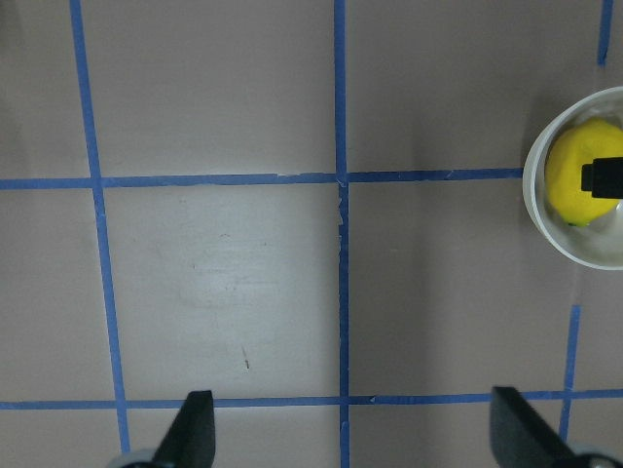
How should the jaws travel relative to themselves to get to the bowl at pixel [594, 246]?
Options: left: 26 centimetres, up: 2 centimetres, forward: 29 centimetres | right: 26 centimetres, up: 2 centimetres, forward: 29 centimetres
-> right: 26 centimetres, up: 2 centimetres, forward: 29 centimetres
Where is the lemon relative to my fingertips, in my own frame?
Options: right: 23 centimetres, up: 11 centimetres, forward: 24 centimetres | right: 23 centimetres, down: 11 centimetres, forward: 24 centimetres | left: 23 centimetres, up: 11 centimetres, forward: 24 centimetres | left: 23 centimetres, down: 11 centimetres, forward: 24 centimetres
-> right: 23 centimetres, up: 11 centimetres, forward: 24 centimetres
